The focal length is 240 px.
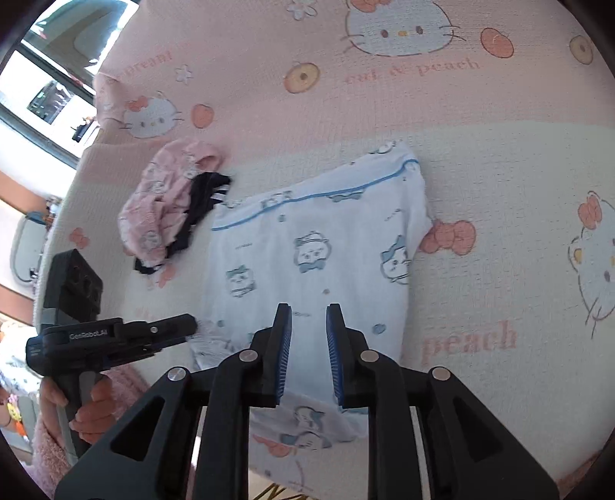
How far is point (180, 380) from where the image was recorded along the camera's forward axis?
0.063m

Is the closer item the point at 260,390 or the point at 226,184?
the point at 260,390

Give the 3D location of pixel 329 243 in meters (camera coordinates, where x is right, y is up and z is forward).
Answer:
(0.022, 0.012, 0.218)

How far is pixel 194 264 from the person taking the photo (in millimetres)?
334

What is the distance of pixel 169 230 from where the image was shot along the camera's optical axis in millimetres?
335

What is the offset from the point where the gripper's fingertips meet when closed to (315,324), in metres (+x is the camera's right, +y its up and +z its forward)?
(0.008, -0.024, 0.073)

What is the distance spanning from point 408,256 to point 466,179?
0.109 m

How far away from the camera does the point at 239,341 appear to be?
9.33 inches

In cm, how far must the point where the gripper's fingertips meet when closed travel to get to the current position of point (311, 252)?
10.5

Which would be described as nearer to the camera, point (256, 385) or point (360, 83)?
point (256, 385)

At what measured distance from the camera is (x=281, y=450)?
184 mm

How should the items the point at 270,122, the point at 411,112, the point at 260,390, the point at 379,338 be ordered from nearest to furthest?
1. the point at 260,390
2. the point at 379,338
3. the point at 411,112
4. the point at 270,122

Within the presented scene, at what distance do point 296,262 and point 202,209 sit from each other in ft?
0.674

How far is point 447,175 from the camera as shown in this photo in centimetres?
20.0

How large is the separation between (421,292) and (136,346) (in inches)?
10.69

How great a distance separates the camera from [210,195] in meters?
0.343

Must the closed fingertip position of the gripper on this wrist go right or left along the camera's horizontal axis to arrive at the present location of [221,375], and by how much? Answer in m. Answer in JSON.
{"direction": "left", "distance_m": 0.028}

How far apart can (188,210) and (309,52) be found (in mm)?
328

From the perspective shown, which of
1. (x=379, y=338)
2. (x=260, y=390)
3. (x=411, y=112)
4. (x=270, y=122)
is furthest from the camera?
(x=270, y=122)

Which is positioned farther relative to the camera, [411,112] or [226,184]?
[226,184]

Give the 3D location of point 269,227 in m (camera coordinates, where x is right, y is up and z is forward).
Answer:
(-0.040, 0.032, 0.260)

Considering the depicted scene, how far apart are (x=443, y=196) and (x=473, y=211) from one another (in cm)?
3.4

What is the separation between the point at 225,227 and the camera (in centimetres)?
30.3

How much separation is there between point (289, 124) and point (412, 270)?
10.66 inches

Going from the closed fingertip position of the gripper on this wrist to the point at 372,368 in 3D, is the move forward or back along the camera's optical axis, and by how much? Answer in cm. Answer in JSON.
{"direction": "back", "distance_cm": 6.0}

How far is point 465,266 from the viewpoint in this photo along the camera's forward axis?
0.559 ft

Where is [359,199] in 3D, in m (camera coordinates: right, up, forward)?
(0.051, 0.054, 0.215)
